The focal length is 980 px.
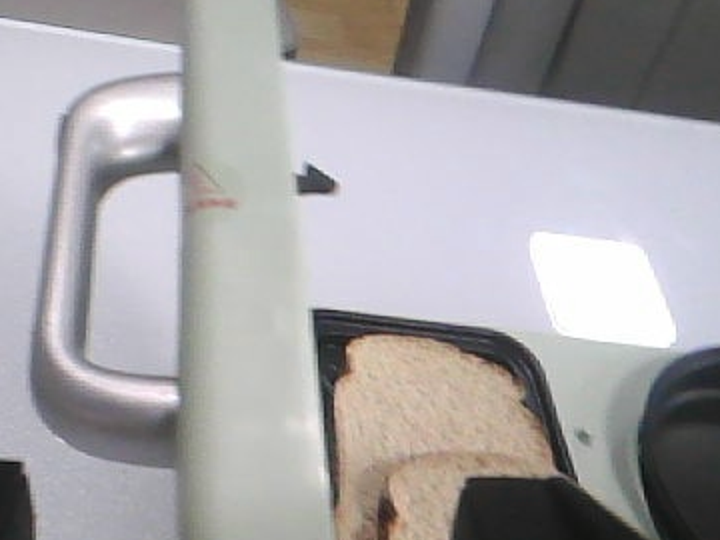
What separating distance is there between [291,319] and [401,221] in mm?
433

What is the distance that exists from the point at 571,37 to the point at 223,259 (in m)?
1.140

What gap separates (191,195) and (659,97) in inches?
44.95

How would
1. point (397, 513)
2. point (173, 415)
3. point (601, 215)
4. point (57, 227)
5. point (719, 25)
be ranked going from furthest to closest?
point (719, 25), point (601, 215), point (397, 513), point (57, 227), point (173, 415)

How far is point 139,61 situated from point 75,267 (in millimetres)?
481

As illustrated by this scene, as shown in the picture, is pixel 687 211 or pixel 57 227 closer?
pixel 57 227

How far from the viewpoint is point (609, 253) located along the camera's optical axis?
27.66 inches

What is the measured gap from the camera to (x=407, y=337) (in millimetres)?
497

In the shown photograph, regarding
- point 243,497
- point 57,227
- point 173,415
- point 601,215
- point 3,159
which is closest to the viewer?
point 243,497

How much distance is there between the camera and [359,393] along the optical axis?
45.6cm

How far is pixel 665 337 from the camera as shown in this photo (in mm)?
655

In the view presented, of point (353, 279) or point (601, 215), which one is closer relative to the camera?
point (353, 279)

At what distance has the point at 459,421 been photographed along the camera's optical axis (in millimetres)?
461

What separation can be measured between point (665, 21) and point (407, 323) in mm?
894

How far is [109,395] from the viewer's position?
0.227 meters

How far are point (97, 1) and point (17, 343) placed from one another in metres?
0.893

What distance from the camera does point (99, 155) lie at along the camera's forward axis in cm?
29.0

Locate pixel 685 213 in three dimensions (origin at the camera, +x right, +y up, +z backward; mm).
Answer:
(238, 42, -762)

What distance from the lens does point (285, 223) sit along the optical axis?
258 mm

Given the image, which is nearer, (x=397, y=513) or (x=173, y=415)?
(x=173, y=415)

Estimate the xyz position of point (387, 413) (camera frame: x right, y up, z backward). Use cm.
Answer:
(1.2, -6.6, -45.1)

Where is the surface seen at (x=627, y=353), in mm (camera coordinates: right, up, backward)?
(141, -44, -541)

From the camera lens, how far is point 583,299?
0.658 meters
